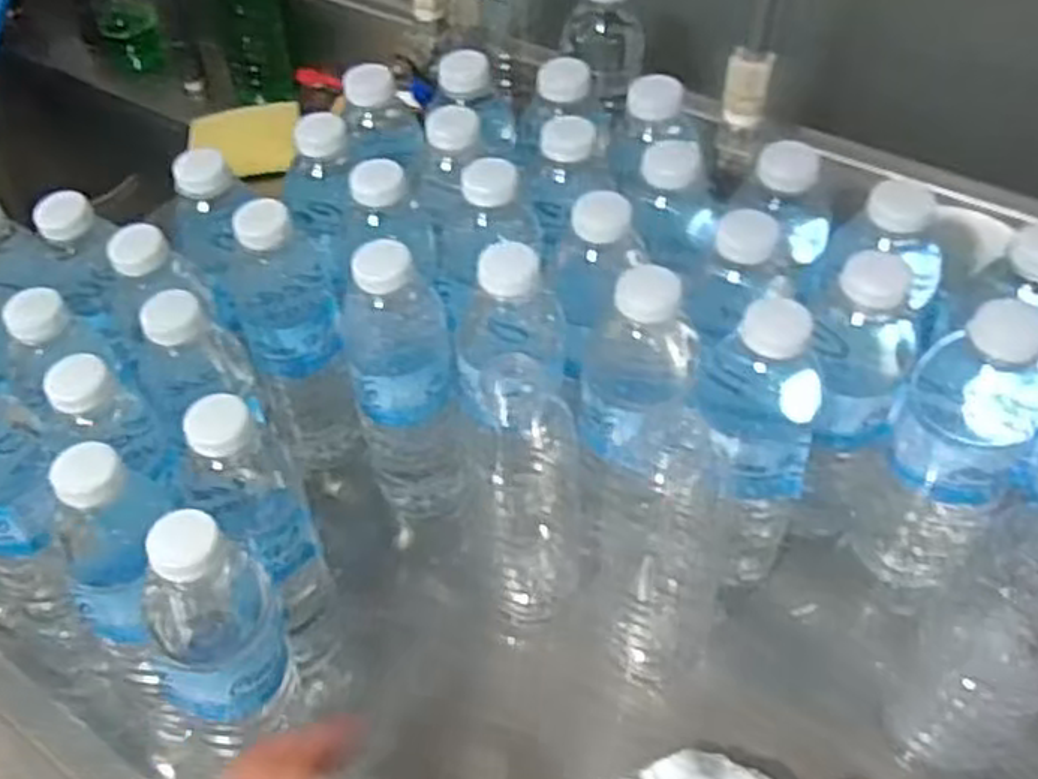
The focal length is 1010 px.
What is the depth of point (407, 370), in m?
0.57
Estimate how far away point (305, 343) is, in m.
0.60
